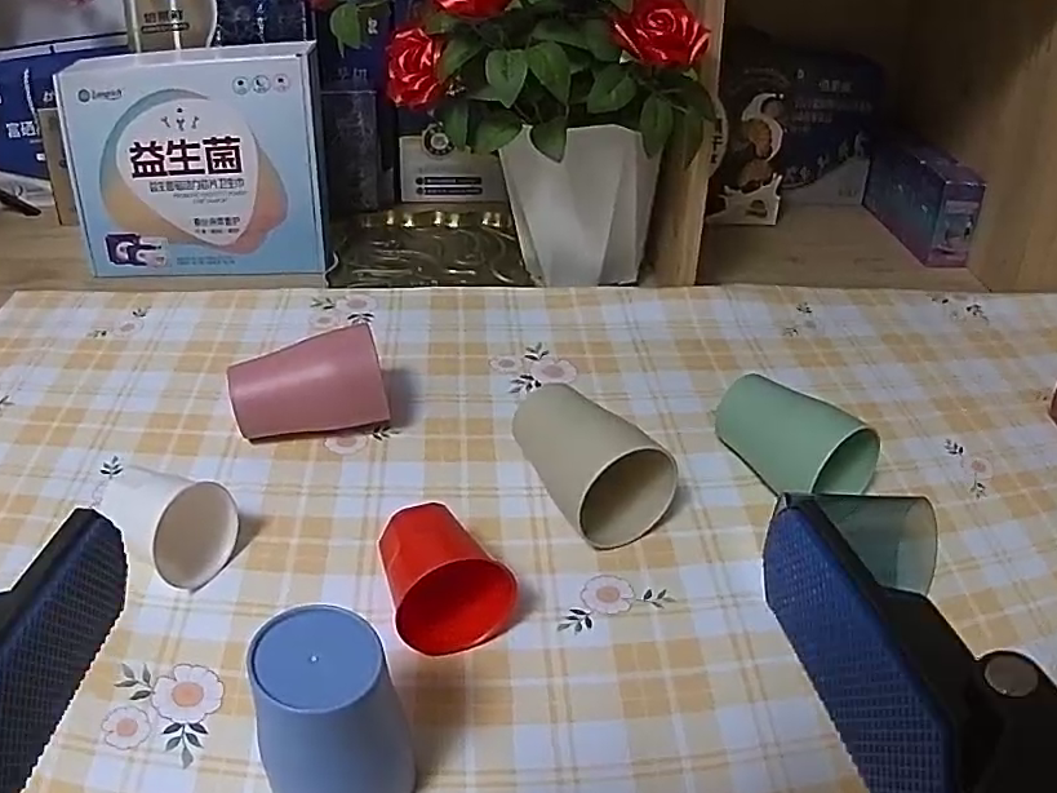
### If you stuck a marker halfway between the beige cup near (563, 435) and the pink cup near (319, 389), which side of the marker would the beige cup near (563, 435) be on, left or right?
right

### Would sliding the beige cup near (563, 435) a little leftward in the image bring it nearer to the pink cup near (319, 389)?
yes

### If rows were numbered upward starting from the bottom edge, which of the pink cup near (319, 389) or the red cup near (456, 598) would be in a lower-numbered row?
the red cup

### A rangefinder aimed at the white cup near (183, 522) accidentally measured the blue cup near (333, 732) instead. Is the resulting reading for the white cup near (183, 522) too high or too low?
too low

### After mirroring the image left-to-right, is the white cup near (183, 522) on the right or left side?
right

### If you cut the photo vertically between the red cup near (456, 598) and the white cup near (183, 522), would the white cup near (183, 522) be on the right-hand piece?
no

